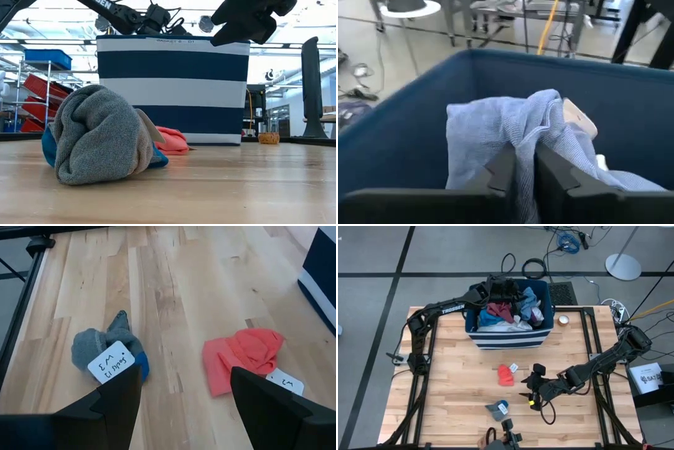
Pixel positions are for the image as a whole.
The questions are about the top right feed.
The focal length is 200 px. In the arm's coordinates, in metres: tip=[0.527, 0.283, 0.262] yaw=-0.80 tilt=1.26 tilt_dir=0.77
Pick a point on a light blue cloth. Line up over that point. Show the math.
Light blue cloth: at (492, 131)
Spot straight below the gripper: (524, 149)
Gap right in the image: about -0.018 m
Gap up in the image: about 0.006 m
Image right, in the arm's axes = (cos(yaw), sin(yaw)) = (cos(-0.80), sin(-0.80)) = (0.697, -0.717)
Image up, in the arm's axes = (-sin(yaw), cos(yaw)) = (0.717, 0.697)
Move = gap right * image right + gap up * image up = -0.018 * (0.697, -0.717) + 0.006 * (0.717, 0.697) = (-0.008, 0.017) m
New position = tip + move = (0.527, 0.283) + (-0.008, 0.017) = (0.519, 0.300) m
Length of the move = sqrt((-0.008)^2 + 0.017^2) = 0.019 m
Lined up already (within 0.02 m)? 0.019 < 0.02, so yes
